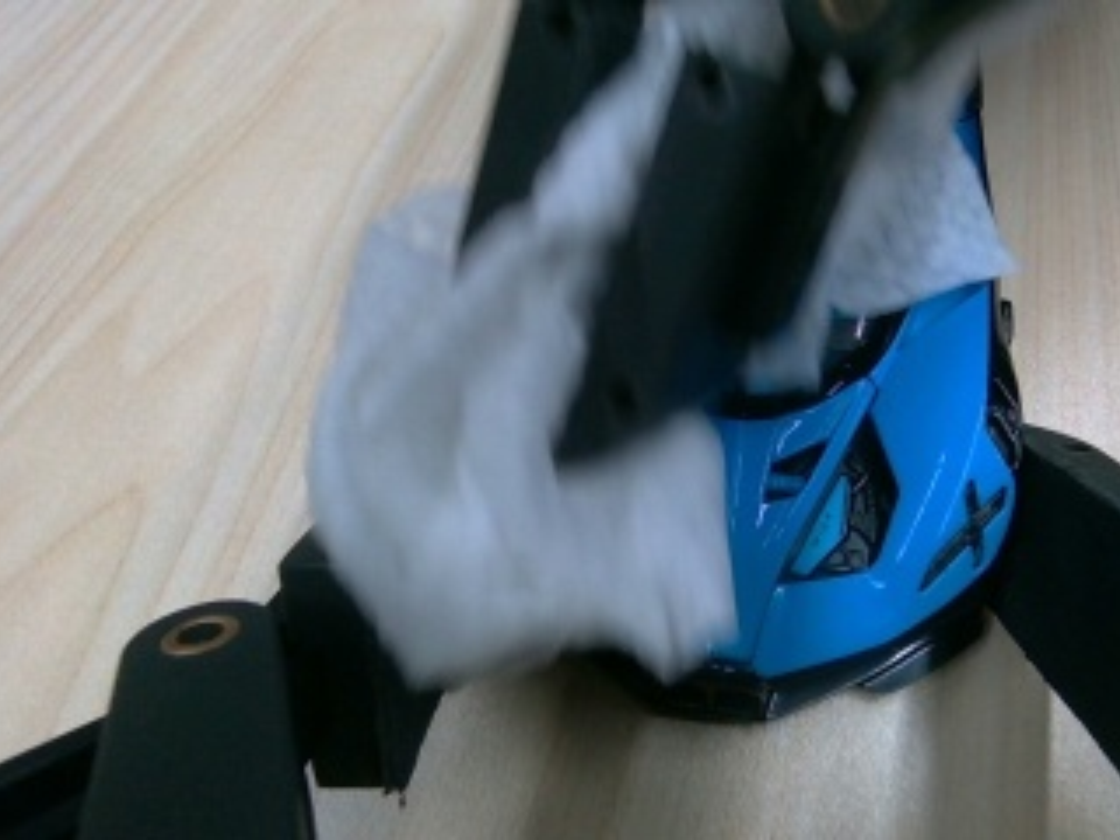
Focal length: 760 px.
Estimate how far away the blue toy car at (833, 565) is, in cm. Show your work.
Real size ~ 4.9 cm
Edges: (789, 710), (915, 305)
Size in the image = sqrt((915 - 789)**2 + (710 - 305)**2) = 424 px
Depth = focal length * real size / size in the image = 760 * 4.9 / 424 = 8.8 cm
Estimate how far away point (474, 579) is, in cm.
6.5
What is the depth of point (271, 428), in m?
0.122
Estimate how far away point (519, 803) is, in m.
0.095
